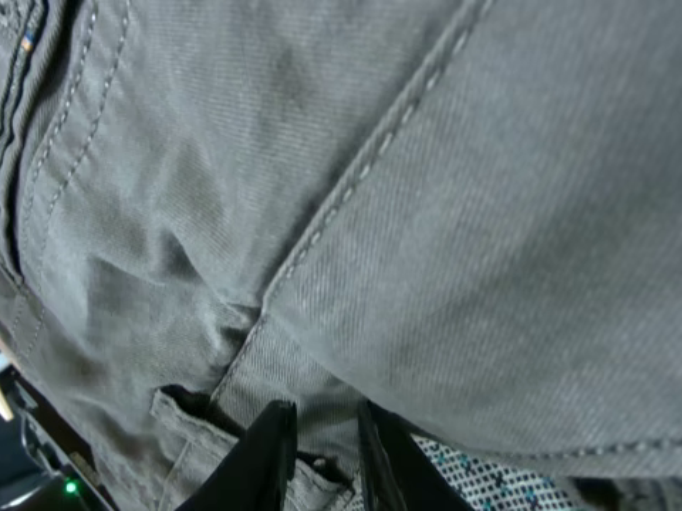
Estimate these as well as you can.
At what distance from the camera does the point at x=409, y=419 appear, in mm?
107 mm.
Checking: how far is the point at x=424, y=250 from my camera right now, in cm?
8.6 cm.
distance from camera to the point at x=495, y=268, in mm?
80 mm.
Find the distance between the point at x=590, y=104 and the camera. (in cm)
6.5 cm.
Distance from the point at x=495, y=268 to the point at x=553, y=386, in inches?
1.0 in.
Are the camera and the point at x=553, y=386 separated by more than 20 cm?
No.
